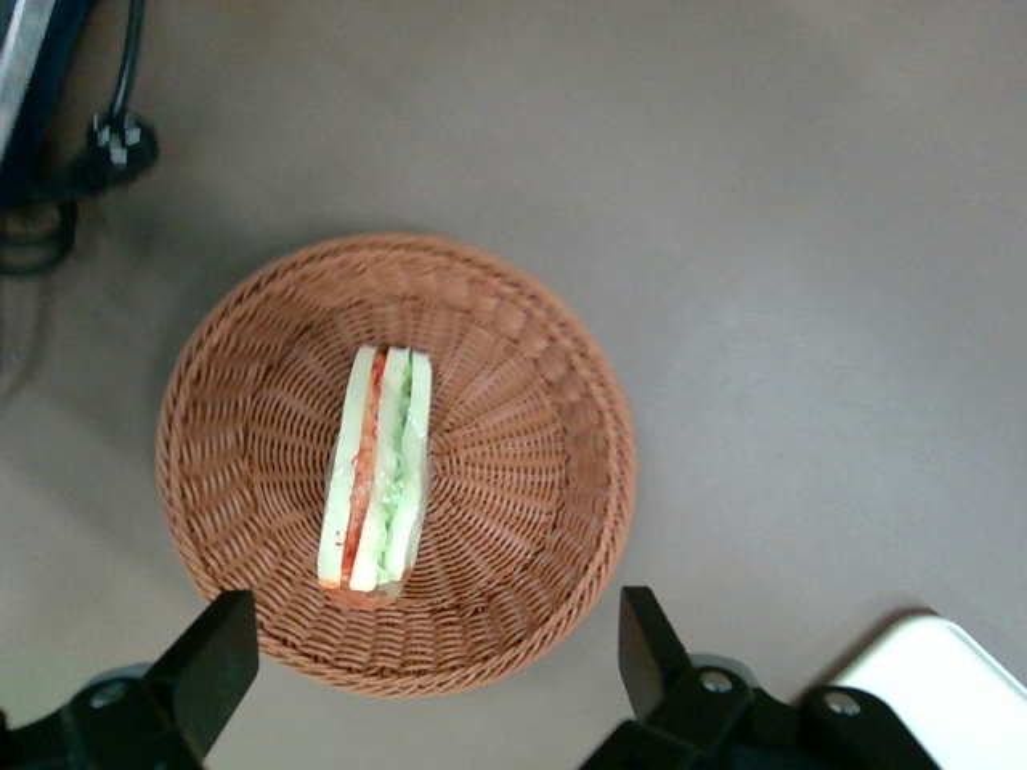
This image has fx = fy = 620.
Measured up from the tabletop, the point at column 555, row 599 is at 1.8 in.
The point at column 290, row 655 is 2.1 in above the tabletop.
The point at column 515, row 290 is 2.2 in above the tabletop.
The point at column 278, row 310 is 1.5 in above the tabletop.
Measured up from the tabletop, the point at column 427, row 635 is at 1.0 in.
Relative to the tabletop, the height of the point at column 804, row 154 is 0.0 in.
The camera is 16.5 in above the tabletop.
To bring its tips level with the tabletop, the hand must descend 10.5 in.
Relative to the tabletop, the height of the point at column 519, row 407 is 0.6 in.
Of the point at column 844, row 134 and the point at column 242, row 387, the point at column 844, row 134 is lower.
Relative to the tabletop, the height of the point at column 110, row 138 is 1.0 in.
